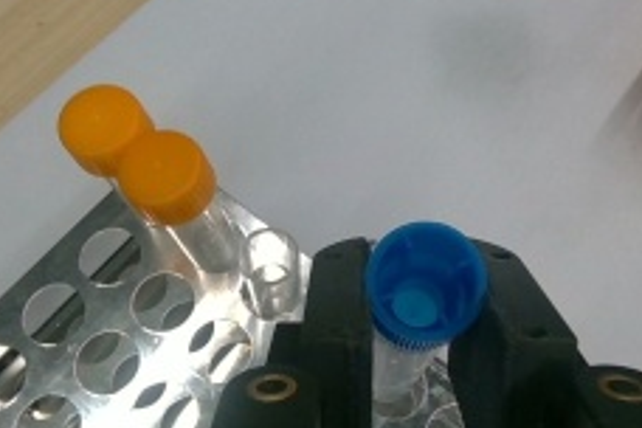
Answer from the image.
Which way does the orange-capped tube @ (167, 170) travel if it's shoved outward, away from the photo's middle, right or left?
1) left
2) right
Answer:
1
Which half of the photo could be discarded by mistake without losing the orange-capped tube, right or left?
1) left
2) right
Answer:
2
